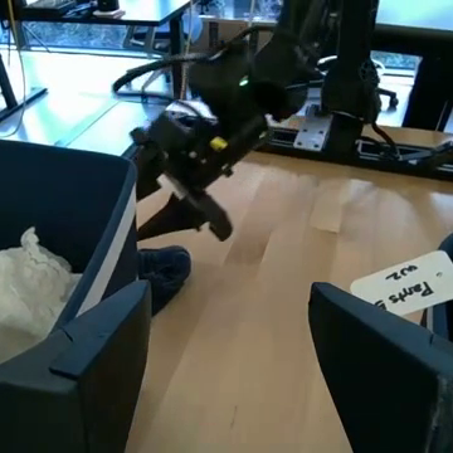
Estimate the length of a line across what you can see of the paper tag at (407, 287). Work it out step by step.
True size: about 2.4 cm
Edges: (400, 265), (415, 311)
Size in the image = sqrt((415 - 400)^2 + (311 - 265)^2) = 48 px
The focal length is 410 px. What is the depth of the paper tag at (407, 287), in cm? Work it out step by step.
Distance from the camera = focal length * true size / size in the image = 410 * 2.4 / 48 = 20.5 cm
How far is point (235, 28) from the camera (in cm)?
320.5
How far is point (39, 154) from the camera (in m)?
0.307
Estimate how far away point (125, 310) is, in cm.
8.5
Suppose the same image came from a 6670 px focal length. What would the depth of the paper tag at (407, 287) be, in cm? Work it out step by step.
Distance from the camera = focal length * true size / size in the image = 6670 * 2.4 / 48 = 333.5 cm
